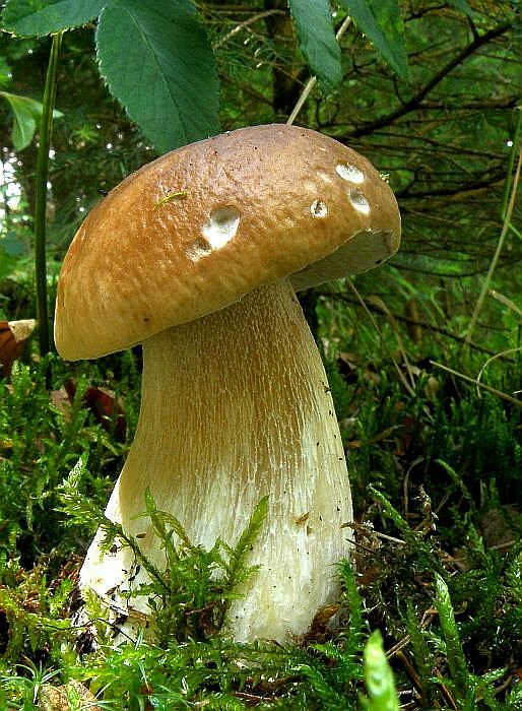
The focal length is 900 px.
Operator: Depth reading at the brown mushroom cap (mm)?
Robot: The distance between the lens and the brown mushroom cap is 252 mm.
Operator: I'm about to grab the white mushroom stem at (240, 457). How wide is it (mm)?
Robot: Width-wise, the white mushroom stem at (240, 457) comes in at 71 mm.
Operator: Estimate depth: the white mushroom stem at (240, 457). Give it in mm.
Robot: From the lens, the white mushroom stem at (240, 457) is about 286 mm away.
